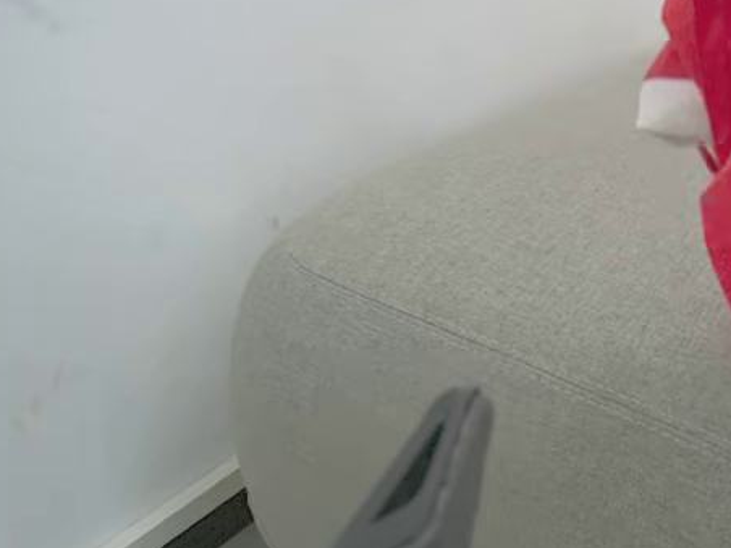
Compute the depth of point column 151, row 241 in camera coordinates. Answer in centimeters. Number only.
60.8
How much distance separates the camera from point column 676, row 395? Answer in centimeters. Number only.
34.1
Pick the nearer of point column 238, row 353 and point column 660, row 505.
point column 660, row 505
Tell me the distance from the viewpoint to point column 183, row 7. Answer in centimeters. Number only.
57.5
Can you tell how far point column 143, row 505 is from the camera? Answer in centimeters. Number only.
67.1
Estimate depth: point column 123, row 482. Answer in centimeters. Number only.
65.3
